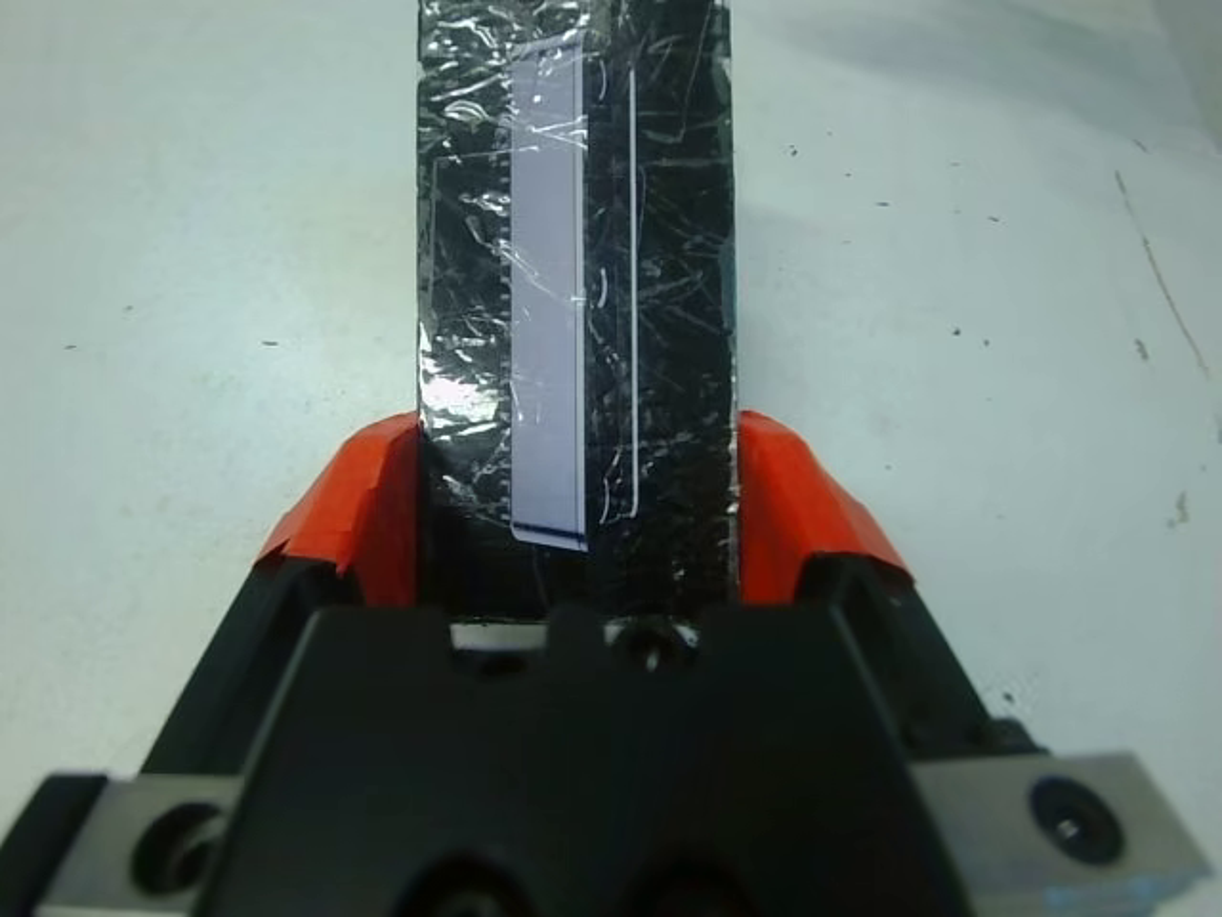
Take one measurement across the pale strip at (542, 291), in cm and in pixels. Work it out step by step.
Actual size ≈ 1.4 cm
Edges: (511, 291), (586, 291)
Size in the image = 586 − 511 = 75 px
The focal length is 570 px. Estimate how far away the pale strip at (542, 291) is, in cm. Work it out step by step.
Distance from the camera = focal length × actual size / size in the image = 570 × 1.4 / 75 = 10.6 cm
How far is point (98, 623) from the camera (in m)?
0.118
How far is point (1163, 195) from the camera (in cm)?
20.0
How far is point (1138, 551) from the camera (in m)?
0.144
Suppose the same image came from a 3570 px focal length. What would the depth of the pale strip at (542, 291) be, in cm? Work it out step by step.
Distance from the camera = focal length × actual size / size in the image = 3570 × 1.4 / 75 = 66.6 cm
